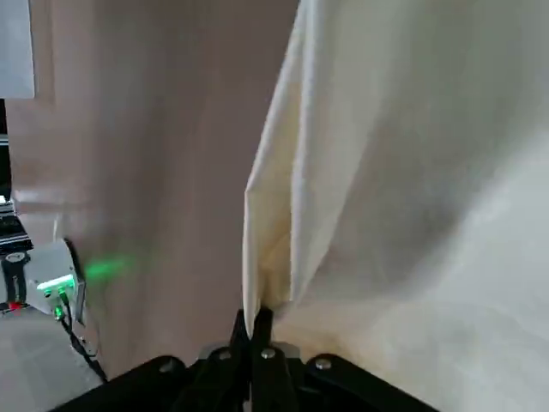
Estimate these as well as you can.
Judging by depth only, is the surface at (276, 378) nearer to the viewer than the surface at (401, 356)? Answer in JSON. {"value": true}
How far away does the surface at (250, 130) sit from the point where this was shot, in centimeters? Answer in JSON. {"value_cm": 36.4}
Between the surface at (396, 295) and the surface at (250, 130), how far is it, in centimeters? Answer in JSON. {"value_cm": 23.6}
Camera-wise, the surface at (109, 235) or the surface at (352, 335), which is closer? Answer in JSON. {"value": "surface at (352, 335)"}
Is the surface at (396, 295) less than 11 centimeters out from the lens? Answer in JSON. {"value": false}
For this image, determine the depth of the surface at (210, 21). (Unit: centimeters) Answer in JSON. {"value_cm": 38.4}
